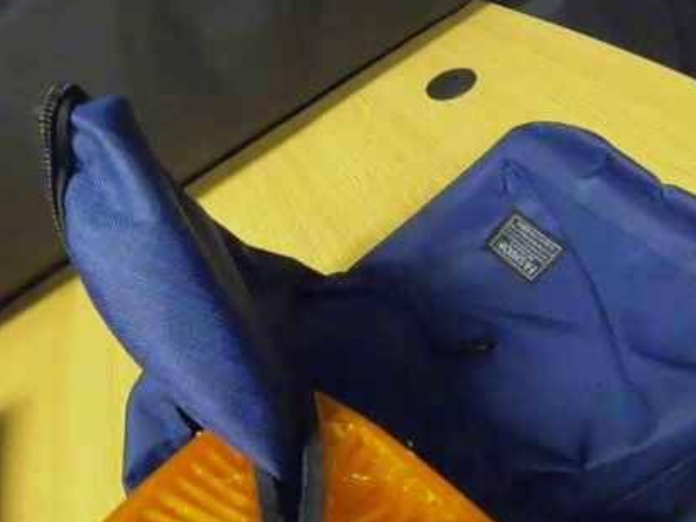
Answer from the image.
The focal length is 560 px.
> What's the range from the camera to point column 252, row 95 (centimetres)? Leave out the unit.
50.6
> What's the range from the camera to point column 240, row 357 (centimetres)? Leave out the unit.
11.5
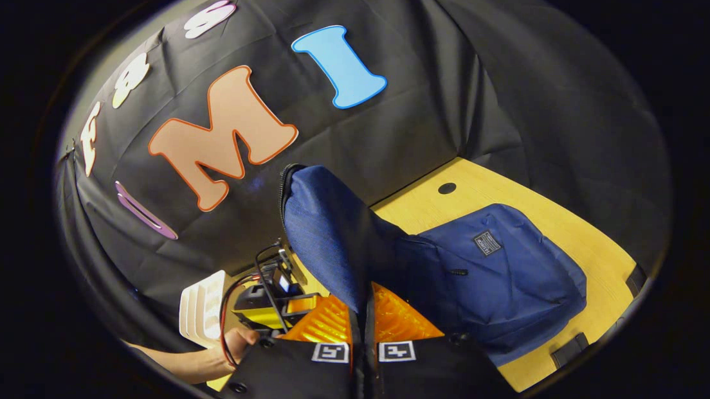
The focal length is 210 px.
> What's the range from the camera to point column 456, row 69 (centimetres)? Leave out the unit.
45.5
> What's the range from the camera to point column 350, row 187 (centimetres)? Leave out the unit.
55.8
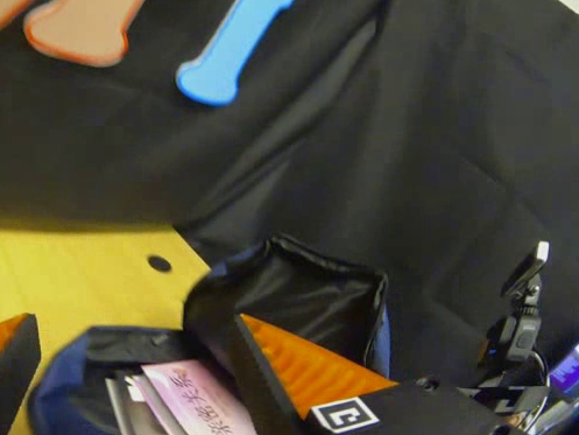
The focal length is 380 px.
> What's the range from the camera to point column 1, row 388 (centimetres)? Leave out the unit.
7.8
> What's the range from the camera to point column 11, row 145 (centimetres)? Leave out the unit.
23.6
